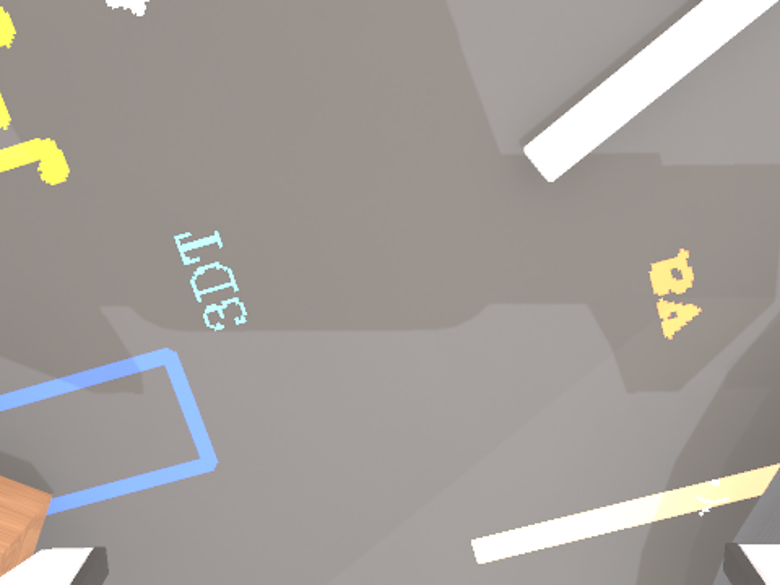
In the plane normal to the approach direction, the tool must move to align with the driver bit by 3.4cm right and 6.2cm up.
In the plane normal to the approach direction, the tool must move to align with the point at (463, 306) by 0.9cm right and 2.5cm up.
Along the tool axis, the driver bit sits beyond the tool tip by 3.2cm.
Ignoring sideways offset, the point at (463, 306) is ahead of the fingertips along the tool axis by 3.8cm.
